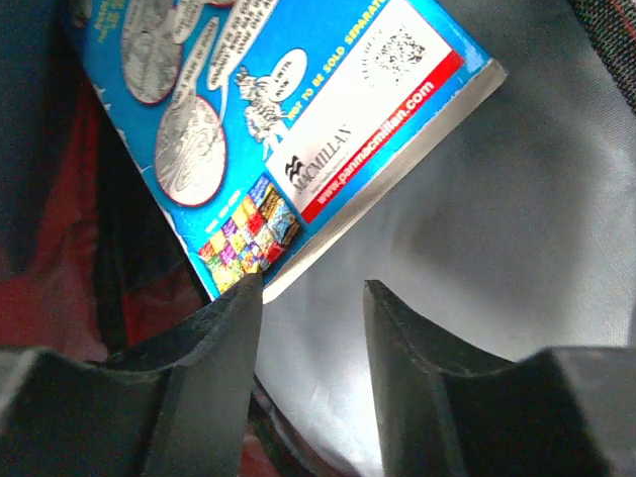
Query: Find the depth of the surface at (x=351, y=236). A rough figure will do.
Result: around 19 cm
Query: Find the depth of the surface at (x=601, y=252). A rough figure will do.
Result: around 13 cm
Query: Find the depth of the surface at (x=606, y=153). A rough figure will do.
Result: around 12 cm
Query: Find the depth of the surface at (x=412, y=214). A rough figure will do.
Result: around 17 cm
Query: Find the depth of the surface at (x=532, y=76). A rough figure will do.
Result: around 13 cm
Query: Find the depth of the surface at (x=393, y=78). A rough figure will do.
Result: around 12 cm
